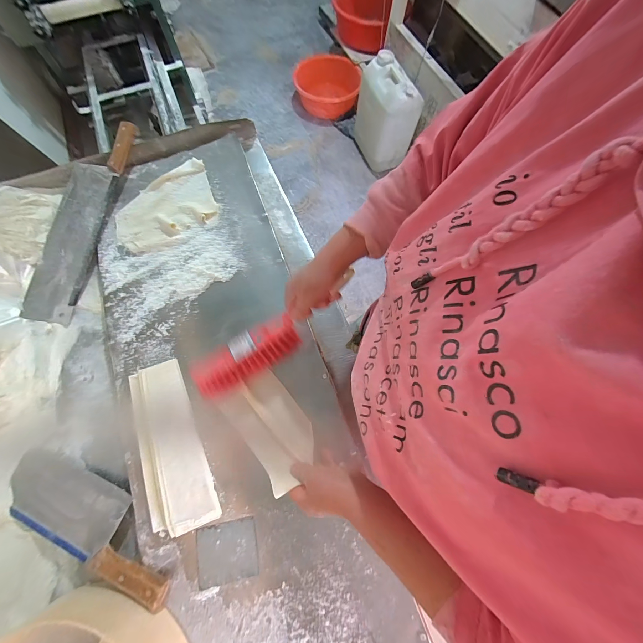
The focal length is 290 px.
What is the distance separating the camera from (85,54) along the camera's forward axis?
4.823 feet

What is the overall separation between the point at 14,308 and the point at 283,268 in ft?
1.647

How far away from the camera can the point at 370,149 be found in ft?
5.853

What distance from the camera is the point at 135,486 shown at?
0.441 meters

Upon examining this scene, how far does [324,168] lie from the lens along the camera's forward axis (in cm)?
190.4

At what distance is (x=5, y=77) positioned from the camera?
128.9 cm

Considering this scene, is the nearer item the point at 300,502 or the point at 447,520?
the point at 447,520

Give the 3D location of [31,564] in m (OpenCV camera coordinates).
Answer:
(-0.437, 0.366, 0.430)

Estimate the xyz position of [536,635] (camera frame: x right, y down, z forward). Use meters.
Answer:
(0.113, 0.165, 0.150)

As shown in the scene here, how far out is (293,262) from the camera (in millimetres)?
597

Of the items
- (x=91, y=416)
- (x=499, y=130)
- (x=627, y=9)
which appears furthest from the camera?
(x=91, y=416)

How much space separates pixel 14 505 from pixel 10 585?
0.345ft

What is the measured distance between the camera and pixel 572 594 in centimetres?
13.3

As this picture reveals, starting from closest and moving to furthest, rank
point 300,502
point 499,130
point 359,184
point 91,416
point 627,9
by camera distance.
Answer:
point 627,9 → point 499,130 → point 300,502 → point 91,416 → point 359,184

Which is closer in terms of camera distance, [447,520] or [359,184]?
[447,520]

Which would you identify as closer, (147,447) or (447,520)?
(447,520)

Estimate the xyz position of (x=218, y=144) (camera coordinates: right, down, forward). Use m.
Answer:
(-0.242, -0.416, 0.673)

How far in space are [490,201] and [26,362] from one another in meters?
0.750

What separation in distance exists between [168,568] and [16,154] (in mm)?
1417

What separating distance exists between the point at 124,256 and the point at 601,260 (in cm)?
69.5

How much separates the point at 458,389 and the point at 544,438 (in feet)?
0.160

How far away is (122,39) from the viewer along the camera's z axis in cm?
151.2

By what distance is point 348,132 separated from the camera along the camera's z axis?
2.051 metres
